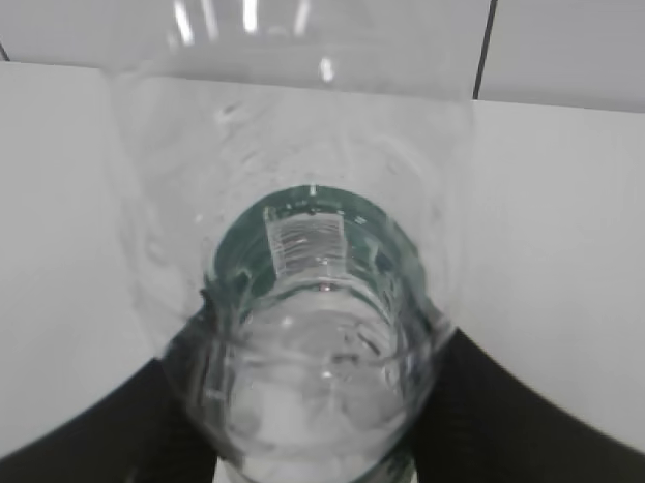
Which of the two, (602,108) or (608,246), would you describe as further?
(602,108)

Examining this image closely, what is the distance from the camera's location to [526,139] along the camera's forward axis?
0.35 metres

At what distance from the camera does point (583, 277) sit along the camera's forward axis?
27.6 cm

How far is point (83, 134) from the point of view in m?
0.39

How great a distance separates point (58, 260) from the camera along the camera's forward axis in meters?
0.31

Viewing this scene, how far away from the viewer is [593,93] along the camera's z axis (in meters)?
0.36

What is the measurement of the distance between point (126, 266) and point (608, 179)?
11.80 inches

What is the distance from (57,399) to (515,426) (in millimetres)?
242

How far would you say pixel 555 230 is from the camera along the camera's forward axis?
0.976 ft

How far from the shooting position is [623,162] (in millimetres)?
328

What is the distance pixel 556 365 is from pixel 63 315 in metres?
0.26

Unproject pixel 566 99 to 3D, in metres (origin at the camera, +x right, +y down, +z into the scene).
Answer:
(0.179, -0.104, 0.372)

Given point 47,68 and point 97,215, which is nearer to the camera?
point 97,215

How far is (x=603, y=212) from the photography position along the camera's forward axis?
0.30 metres

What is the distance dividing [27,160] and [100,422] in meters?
0.36

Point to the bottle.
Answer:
(297, 303)

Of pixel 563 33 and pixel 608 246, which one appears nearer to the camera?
pixel 608 246

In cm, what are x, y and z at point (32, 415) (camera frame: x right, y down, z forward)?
(-13.8, 8.2, 24.6)
